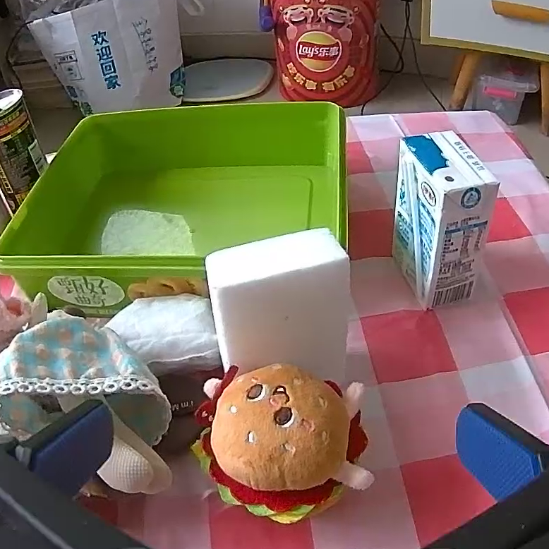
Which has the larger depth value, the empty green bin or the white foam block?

The empty green bin

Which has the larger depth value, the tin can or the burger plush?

The tin can

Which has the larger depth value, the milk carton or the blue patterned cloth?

The milk carton

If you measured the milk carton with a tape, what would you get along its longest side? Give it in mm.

Approximately 120mm

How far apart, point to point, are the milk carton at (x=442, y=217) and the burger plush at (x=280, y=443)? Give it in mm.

Approximately 164mm

